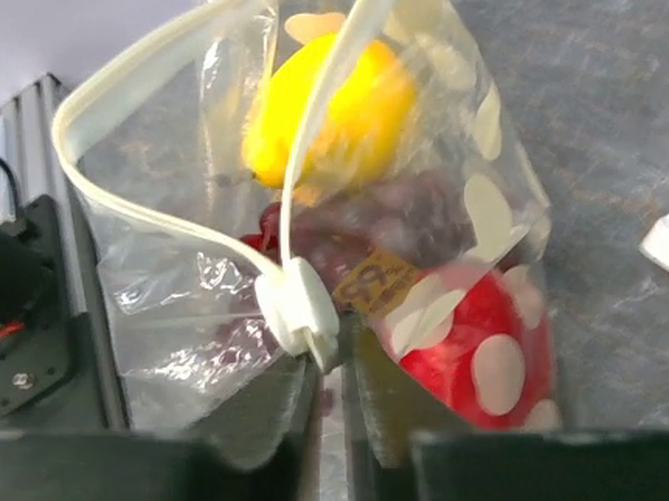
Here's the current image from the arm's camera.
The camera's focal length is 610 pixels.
From the camera's point of view, is the white slider near (301, 306) or the surface at (87, 279) farther away?

surface at (87, 279)

I'd like the distance from the camera to the surface at (38, 20). Use inches. Number only.

25.0

How much distance separates the camera from the surface at (48, 205), in inches? Number only.

20.5

Estimate the real-world distance between the white slider near (301, 306) and the surface at (45, 154). Use inches. Number only.

21.7

Distance of the surface at (280, 363) relative to the surface at (615, 115), in inches? Number only.

11.9

Between the surface at (45, 154) and the surface at (615, 115), which is nearer the lens?

surface at (615, 115)

Calculate the distance from the surface at (668, 349) to the surface at (87, 279). Use inches. Number only.

15.3

Is the surface at (668, 349) less than 18 inches from the camera?

yes

